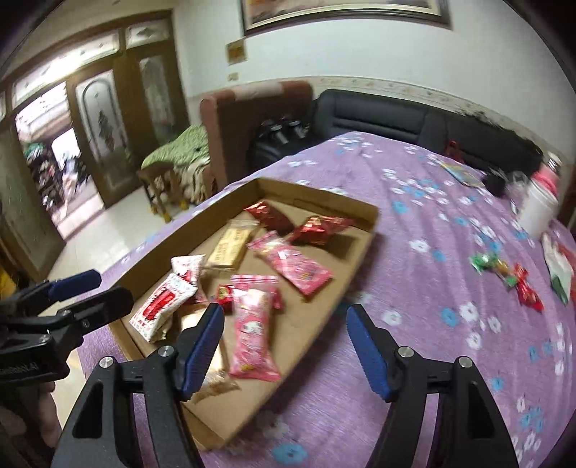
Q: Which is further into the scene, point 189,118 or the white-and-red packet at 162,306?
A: point 189,118
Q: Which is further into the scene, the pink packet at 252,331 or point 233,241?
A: point 233,241
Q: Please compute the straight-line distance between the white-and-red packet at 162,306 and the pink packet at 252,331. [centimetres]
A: 9.0 centimetres
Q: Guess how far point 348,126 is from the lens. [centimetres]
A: 133.8 centimetres
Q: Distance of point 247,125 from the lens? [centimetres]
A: 123.2 centimetres
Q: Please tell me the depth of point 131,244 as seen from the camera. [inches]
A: 63.3 inches
